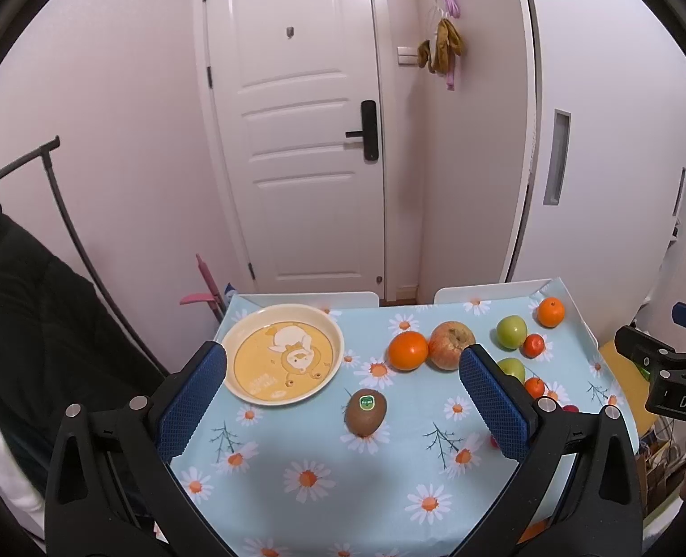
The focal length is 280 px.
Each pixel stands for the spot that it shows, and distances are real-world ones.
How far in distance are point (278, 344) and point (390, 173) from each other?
3.259ft

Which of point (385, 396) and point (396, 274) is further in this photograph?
point (396, 274)

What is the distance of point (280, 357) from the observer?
1.370 ft

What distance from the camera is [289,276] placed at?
1.55 metres

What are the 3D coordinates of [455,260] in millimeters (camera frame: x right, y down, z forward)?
(378, -59, 876)

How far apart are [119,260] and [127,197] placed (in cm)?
19.8

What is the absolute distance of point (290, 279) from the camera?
1.56 meters

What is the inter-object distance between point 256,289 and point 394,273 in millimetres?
817

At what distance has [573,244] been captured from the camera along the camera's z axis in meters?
0.48

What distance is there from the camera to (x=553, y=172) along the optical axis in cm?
39.2

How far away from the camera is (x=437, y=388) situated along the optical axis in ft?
1.16

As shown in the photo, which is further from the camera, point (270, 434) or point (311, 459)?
point (270, 434)

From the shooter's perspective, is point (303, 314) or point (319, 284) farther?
point (319, 284)

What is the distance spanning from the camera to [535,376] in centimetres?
33.3

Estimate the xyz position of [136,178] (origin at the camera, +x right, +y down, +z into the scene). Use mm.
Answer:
(-671, -312, 661)

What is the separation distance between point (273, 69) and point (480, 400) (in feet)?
4.23

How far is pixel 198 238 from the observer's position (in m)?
1.08

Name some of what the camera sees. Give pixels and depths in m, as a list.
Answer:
- kiwi [365, 413]: 0.303 m
- plate [239, 332]: 0.441 m
